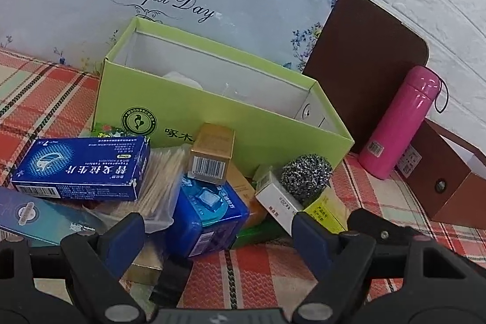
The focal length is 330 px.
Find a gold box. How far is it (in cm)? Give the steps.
Location: (211, 153)
Edges: (191, 148), (231, 158)
Span in the image = √((231 − 191)² + (158 − 148)²) = 41 px
Physical span ≈ 3.2 cm
Depth = focal length × physical span / span in the image = 330 × 3.2 / 41 = 25.8 cm
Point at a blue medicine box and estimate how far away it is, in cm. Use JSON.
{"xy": [81, 168], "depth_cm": 23.5}
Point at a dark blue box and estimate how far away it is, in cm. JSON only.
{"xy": [24, 214], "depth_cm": 20.2}
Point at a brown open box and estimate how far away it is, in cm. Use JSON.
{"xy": [461, 184], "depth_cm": 41.0}
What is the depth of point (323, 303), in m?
0.061
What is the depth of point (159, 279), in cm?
20.4
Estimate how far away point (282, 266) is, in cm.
28.9
